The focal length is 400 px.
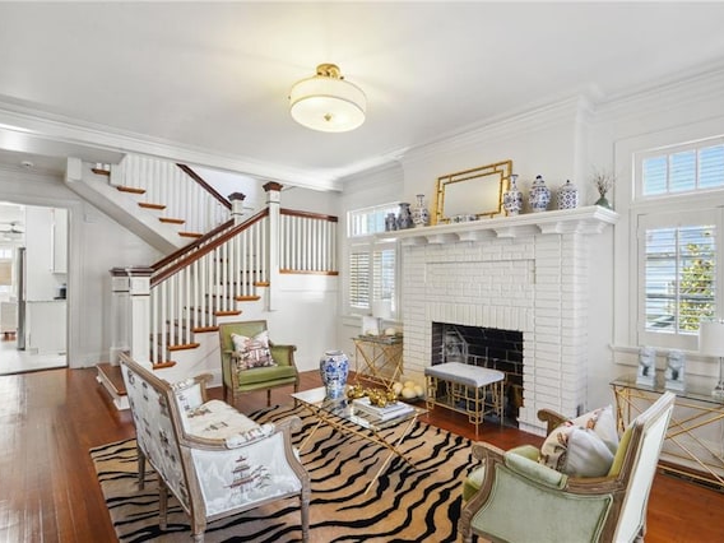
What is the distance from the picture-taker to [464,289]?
4.25 meters

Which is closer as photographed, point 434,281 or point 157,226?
point 434,281

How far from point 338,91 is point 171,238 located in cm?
435

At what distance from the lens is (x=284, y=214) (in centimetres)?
584

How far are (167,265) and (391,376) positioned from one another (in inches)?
132

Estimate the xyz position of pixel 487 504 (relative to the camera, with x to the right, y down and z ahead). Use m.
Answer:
(0.57, 1.06, 1.79)

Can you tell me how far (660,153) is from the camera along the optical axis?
3156 mm

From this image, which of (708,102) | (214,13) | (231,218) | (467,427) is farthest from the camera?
(231,218)

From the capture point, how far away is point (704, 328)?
262 centimetres

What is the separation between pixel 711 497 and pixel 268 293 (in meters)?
4.85

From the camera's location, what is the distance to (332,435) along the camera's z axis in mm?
3562

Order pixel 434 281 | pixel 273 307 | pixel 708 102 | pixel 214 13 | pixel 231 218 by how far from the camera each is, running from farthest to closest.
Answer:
pixel 231 218, pixel 273 307, pixel 434 281, pixel 708 102, pixel 214 13

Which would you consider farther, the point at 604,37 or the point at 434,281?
the point at 434,281

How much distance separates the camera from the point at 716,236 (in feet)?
9.41

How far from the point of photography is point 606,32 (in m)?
2.48

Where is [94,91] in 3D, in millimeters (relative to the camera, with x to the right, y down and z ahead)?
(-2195, -1485, 3354)

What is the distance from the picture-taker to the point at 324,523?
2320mm

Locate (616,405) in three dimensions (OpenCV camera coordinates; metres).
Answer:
(2.14, 1.13, 3.29)

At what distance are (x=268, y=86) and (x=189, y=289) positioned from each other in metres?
2.79

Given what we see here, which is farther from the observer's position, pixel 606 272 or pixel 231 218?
pixel 231 218

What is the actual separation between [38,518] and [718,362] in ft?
15.1

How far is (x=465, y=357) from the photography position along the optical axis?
461 centimetres

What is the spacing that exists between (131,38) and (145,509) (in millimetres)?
2972
